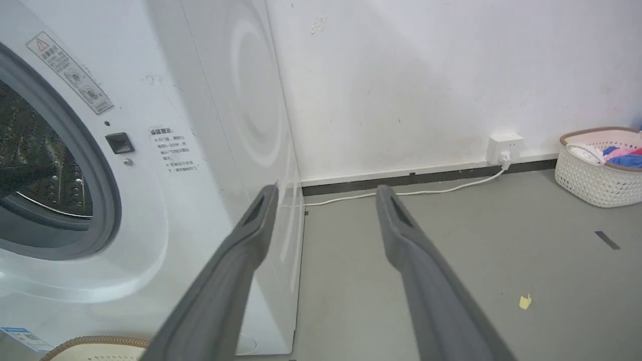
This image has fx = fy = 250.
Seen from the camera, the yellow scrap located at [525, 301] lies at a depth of 20.0 inches.
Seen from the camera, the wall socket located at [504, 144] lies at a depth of 30.8 inches.
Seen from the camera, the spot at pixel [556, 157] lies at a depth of 32.6 inches.
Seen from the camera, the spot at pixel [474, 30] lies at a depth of 25.5 inches.
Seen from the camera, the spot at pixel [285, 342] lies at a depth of 17.6 inches.
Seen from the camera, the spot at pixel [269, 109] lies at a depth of 20.3 inches.
